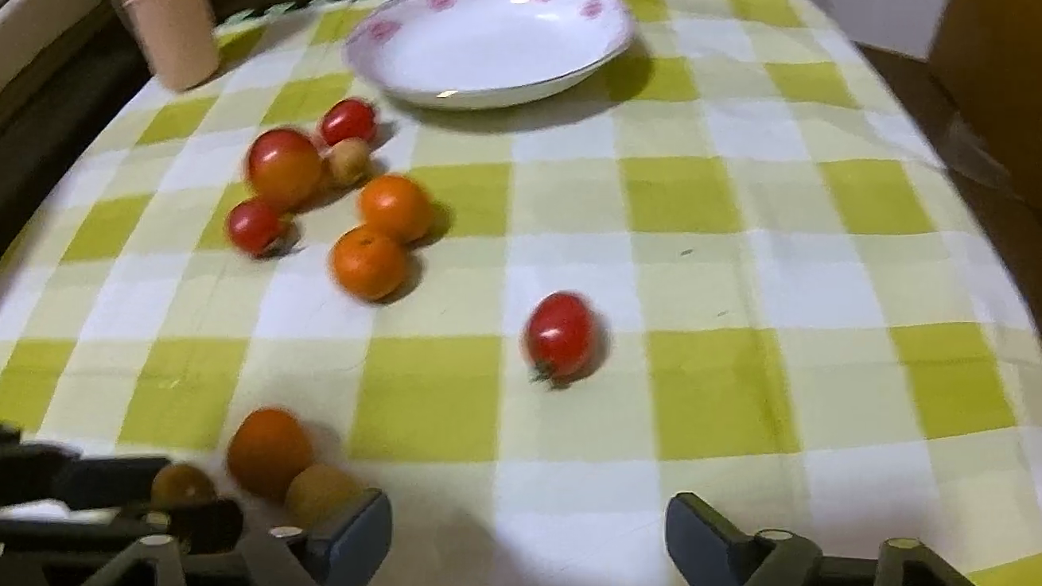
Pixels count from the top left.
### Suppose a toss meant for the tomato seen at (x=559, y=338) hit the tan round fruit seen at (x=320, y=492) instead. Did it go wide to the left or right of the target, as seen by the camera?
left

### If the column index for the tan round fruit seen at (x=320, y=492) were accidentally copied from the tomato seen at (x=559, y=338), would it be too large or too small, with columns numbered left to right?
too large

